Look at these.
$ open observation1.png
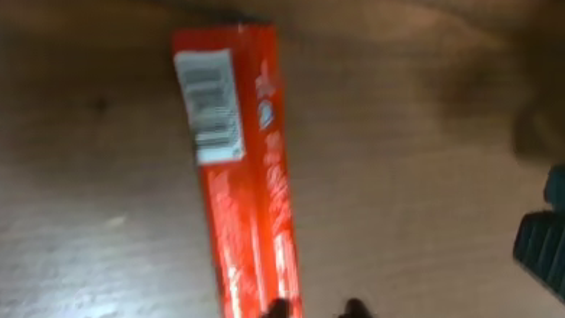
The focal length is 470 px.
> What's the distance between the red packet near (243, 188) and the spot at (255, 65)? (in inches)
1.5 inches
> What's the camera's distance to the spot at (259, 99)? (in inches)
5.7 inches
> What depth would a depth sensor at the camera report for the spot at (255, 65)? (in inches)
5.8 inches
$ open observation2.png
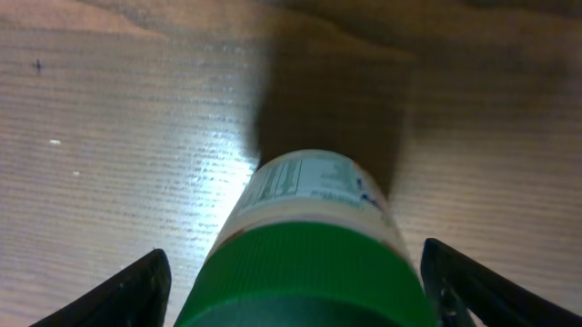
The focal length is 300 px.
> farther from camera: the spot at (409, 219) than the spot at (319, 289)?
Yes
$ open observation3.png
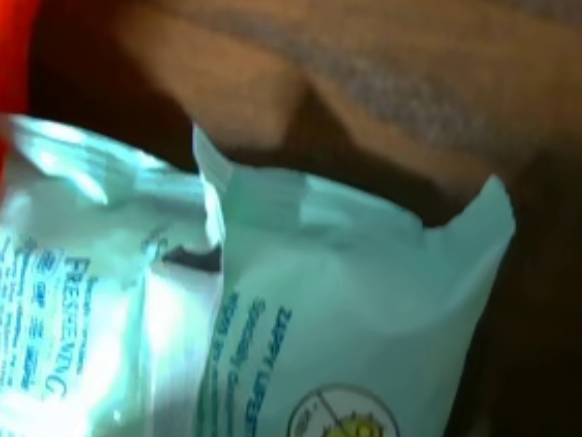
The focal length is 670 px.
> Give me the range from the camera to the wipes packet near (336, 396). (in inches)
3.0 inches
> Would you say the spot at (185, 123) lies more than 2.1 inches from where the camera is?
Yes
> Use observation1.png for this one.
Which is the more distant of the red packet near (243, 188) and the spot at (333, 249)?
The spot at (333, 249)
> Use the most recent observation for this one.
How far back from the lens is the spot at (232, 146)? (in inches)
4.4 inches
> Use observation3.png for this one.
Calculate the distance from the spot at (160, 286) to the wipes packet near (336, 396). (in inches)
1.1 inches
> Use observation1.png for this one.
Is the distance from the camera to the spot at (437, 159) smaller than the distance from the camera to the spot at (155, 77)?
No
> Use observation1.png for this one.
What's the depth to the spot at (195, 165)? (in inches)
6.0 inches
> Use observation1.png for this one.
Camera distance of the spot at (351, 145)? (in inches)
6.6 inches
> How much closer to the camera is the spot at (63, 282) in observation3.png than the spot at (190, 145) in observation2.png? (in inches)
1.7 inches
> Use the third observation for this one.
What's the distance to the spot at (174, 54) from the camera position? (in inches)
4.6 inches
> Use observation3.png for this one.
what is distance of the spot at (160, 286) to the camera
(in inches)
3.4 inches
